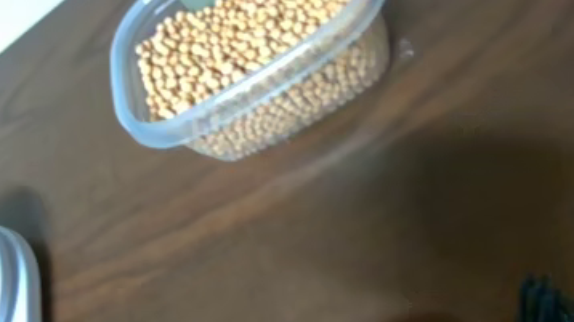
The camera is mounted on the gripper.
Check whether the distance from the camera to the spot at [409, 242] exceeds 110 mm. True or false?

true

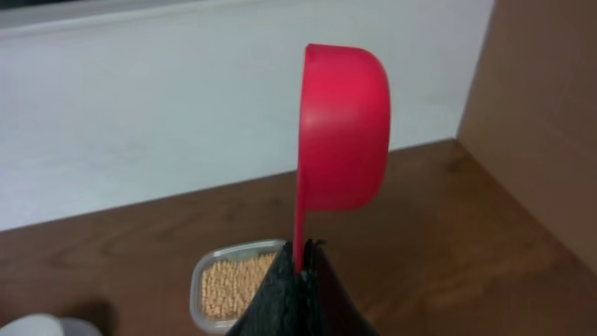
Check whether the distance from the camera to the spot at [169, 101] exceeds 300 mm. True or false?

true

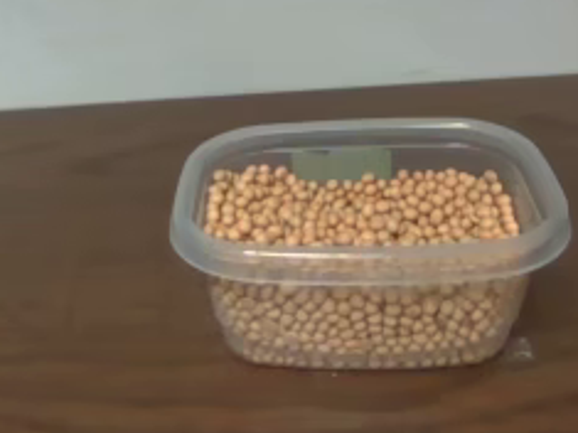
Check whether the distance from the camera to the spot at [468, 75] exceeds 410 mm. True or false?

true

